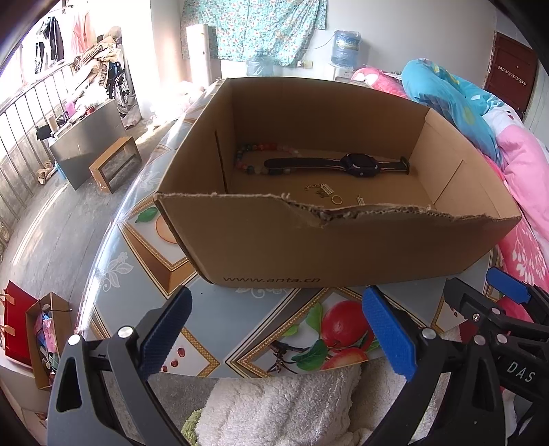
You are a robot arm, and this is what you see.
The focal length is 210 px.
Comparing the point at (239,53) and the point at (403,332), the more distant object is the point at (239,53).
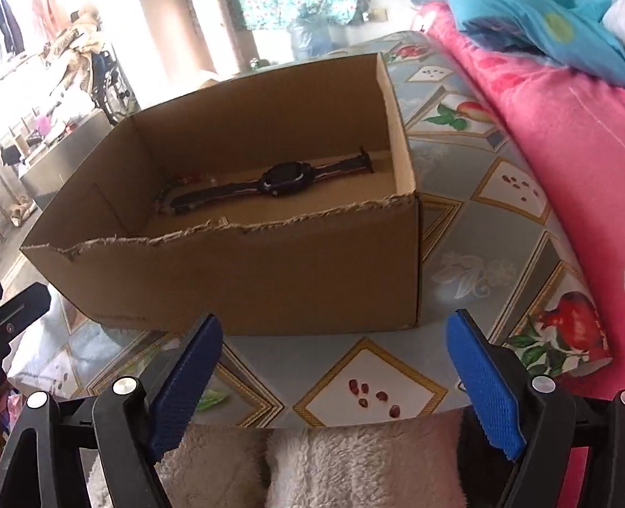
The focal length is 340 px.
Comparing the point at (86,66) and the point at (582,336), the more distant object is the point at (86,66).
